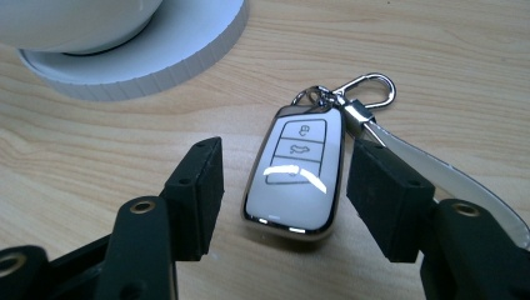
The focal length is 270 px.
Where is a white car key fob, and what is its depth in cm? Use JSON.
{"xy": [291, 194], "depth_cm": 11.5}
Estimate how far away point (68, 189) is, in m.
0.14
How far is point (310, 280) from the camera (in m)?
0.11
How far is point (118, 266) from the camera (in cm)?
5.0
